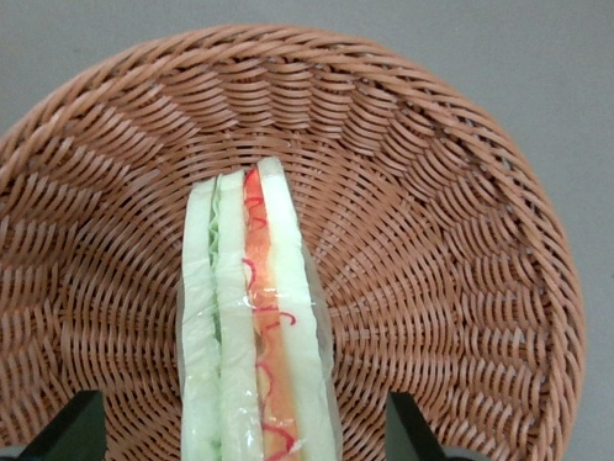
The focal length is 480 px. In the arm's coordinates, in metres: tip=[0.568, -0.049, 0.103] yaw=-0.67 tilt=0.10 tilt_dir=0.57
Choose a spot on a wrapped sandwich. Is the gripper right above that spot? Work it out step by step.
Wrapped sandwich: pixel (255, 358)
Where the gripper would land: (249, 399)
Offset right in the image ≈ 0.003 m
Offset up in the image ≈ 0.014 m
Image right, in the arm's axes = (cos(yaw), sin(yaw)) = (cos(-0.67), sin(-0.67)) = (0.784, -0.621)
Image up, in the arm's axes = (-sin(yaw), cos(yaw)) = (0.621, 0.784)
Move = offset right * image right + offset up * image up = 0.003 * (0.784, -0.621) + 0.014 * (0.621, 0.784) = (0.011, 0.009) m
Target = tip + move = (0.568, -0.049) + (0.011, 0.009) = (0.579, -0.040) m
Distance to move = sqrt(0.011^2 + 0.009^2) = 0.014 m
Lined up (within 0.02 m)? 0.014 < 0.02, so yes
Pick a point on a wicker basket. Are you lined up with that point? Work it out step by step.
Wicker basket: pixel (446, 236)
Where the gripper would land: (249, 399)
Offset right in the image ≈ 0.102 m
Offset up in the image ≈ 0.050 m
Image right, in the arm's axes = (cos(yaw), sin(yaw)) = (cos(-0.67), sin(-0.67)) = (0.784, -0.621)
Image up, in the arm's axes = (-sin(yaw), cos(yaw)) = (0.621, 0.784)
Move = offset right * image right + offset up * image up = 0.102 * (0.784, -0.621) + 0.050 * (0.621, 0.784) = (0.111, -0.024) m
Target = tip + move = (0.568, -0.049) + (0.111, -0.024) = (0.679, -0.073) m
Distance to move = sqrt(0.111^2 + (-0.024)^2) = 0.114 m
Lined up (within 0.02 m)? 0.114 >= 0.02, so no
